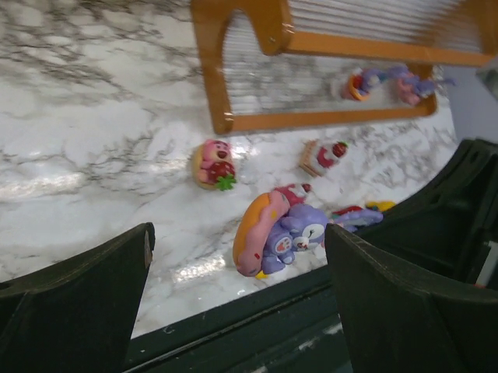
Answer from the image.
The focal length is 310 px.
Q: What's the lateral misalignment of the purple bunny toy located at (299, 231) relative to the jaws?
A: right: 3.8cm
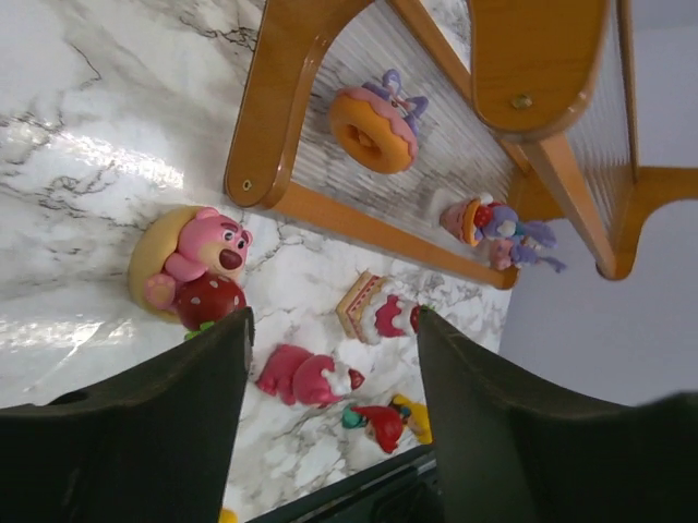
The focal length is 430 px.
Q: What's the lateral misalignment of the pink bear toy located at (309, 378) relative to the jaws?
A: left: 2.0cm
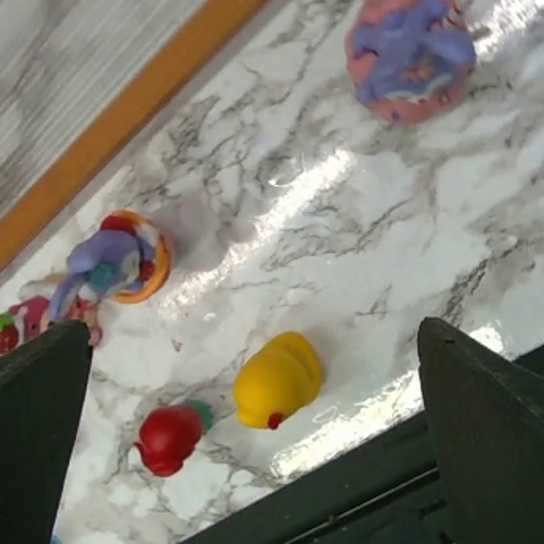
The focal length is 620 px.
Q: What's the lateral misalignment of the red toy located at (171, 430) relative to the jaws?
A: left: 5.3cm
